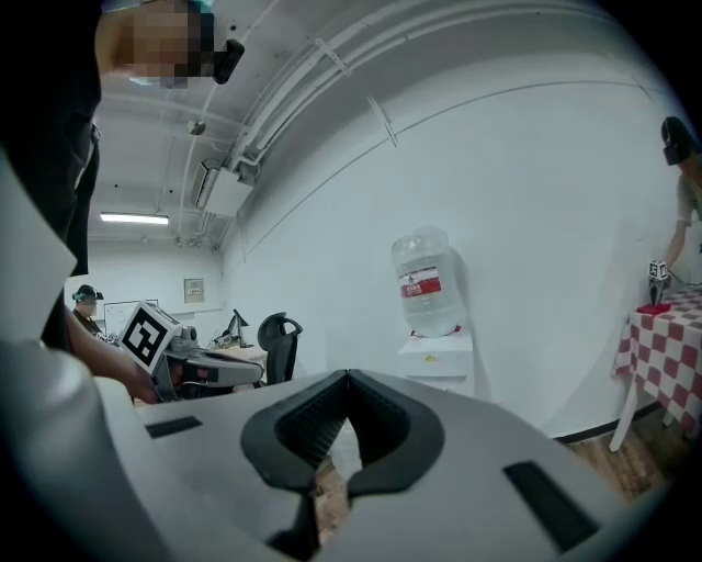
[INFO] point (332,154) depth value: 113.9 cm
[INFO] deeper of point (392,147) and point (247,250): point (247,250)
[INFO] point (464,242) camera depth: 69.4 cm
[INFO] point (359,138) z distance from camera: 100.1 cm
